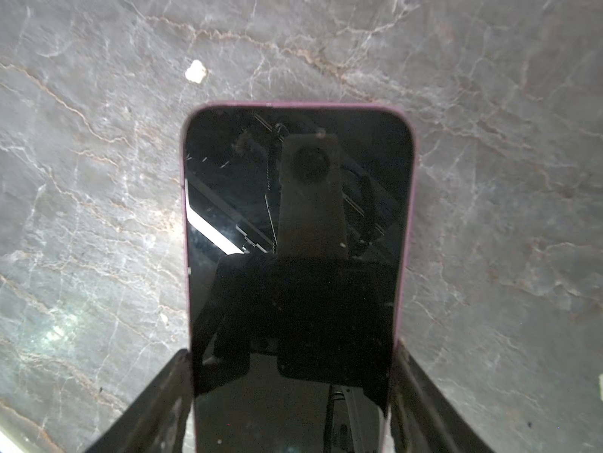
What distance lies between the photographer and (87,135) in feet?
0.37

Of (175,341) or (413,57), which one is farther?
(175,341)

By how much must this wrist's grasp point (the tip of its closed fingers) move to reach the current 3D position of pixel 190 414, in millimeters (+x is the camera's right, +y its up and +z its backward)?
(-37, -22, -5)

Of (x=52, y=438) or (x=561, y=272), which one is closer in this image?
(x=561, y=272)

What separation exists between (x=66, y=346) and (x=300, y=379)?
0.420 ft

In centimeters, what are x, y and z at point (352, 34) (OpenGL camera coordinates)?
(2.0, 7.4, -10.3)

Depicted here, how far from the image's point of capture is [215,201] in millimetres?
80

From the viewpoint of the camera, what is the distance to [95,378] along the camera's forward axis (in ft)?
0.42

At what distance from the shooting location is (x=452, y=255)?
0.376ft

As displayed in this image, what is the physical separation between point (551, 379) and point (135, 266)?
0.642 feet

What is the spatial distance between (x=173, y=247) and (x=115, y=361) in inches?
2.59

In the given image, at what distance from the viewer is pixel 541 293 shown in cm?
11.6

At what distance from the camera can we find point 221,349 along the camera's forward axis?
9.0cm

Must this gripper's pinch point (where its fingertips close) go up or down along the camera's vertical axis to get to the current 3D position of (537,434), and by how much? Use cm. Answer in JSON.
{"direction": "down", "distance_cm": 4.1}

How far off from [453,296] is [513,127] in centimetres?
7.0

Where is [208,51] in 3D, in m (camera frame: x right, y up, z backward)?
(-0.040, 0.071, -0.106)

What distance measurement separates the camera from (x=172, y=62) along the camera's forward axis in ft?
0.35

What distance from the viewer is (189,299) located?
0.09 metres

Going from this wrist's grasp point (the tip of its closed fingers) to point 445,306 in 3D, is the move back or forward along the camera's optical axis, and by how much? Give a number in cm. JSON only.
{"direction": "forward", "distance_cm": 2.2}

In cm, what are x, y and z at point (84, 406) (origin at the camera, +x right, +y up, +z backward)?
(-11.5, -8.9, -13.2)

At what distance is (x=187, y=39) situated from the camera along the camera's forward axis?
10.5 centimetres

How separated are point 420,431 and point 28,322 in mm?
183

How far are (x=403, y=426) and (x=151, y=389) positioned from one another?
0.08 m

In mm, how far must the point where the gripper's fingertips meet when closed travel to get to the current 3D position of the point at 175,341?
64
